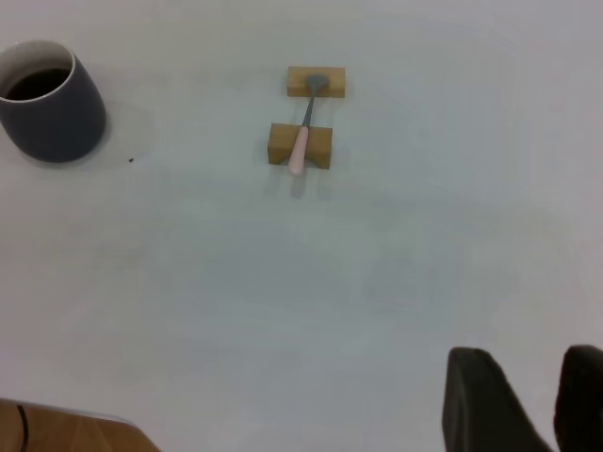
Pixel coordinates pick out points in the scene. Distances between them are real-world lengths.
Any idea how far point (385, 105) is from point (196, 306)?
I'd say 28.8 cm.
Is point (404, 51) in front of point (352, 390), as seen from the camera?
no
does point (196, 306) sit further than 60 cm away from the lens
no
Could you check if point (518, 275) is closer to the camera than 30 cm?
no
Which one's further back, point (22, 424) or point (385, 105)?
The farther one is point (385, 105).
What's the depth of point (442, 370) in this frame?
Estimated at 46.5 cm.
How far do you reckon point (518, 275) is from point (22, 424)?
I get 42.6 cm.
